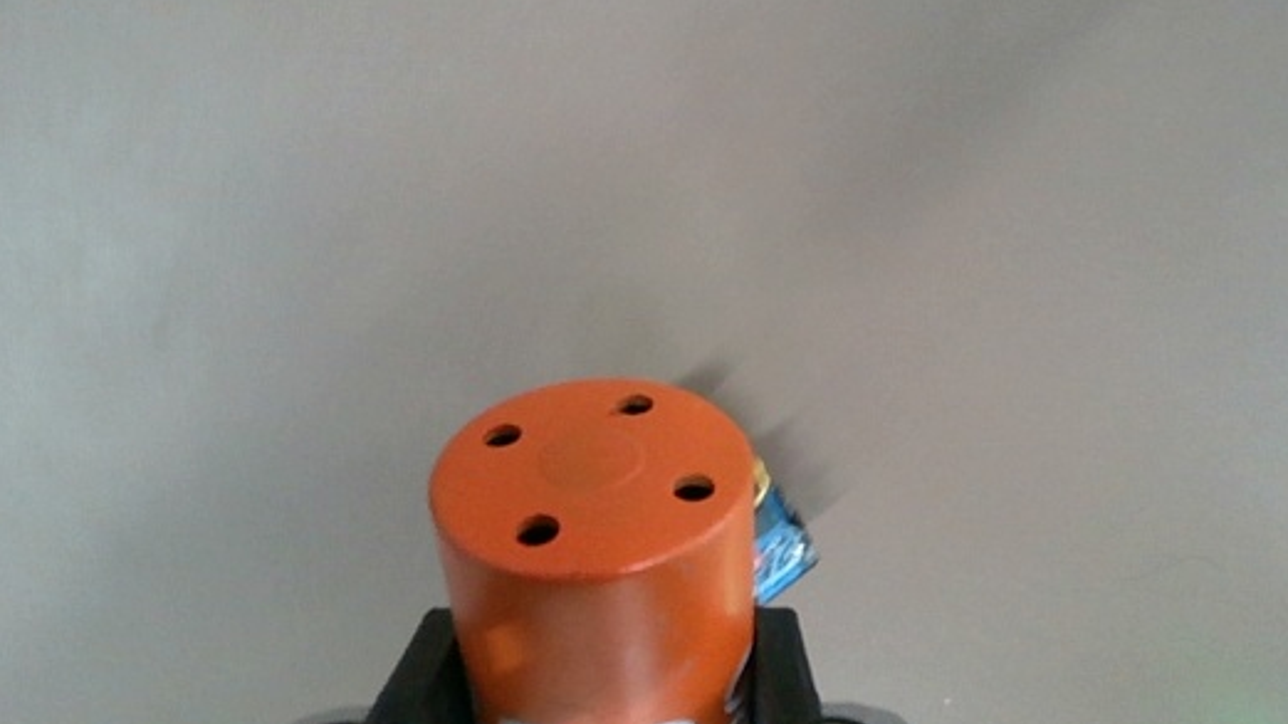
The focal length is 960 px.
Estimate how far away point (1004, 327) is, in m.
0.34
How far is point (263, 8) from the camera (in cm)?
26.7
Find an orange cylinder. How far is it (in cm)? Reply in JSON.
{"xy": [592, 502], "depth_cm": 12.4}
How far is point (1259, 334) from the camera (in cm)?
35.5
